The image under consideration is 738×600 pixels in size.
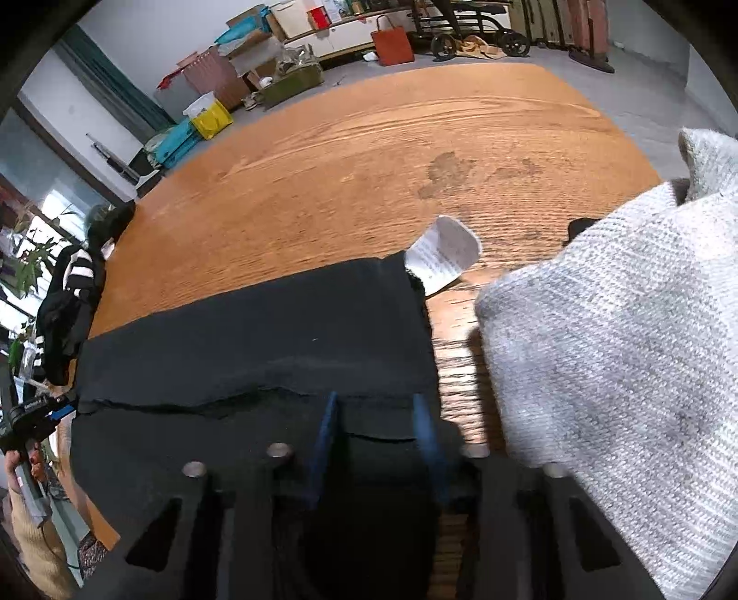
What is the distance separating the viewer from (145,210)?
0.407 meters

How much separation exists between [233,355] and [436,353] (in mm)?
128

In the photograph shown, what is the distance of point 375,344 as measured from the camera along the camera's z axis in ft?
0.471

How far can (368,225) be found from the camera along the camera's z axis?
18.2 centimetres

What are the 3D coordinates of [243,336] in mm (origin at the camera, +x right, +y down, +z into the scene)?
(-84, 11, 173)

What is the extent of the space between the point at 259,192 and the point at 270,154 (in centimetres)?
7.8

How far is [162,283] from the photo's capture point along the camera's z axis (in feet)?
0.823

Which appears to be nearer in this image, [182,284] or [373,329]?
[373,329]

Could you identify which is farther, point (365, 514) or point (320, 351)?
point (320, 351)

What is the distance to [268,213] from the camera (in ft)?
0.738

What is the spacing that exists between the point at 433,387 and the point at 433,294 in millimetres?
51

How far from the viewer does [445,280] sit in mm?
147

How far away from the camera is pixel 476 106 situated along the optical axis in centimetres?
21.0

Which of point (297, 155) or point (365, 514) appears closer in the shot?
point (365, 514)

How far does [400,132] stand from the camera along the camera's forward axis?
22.0 centimetres

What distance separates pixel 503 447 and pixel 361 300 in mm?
106

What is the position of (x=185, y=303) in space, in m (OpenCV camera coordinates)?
(-0.172, -0.014, 0.219)

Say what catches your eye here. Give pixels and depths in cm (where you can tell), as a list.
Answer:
- pale grey knitted garment [614, 351]
- round wooden table [369, 151]: 21.8 cm
- white paper tag [442, 254]: 14.8 cm
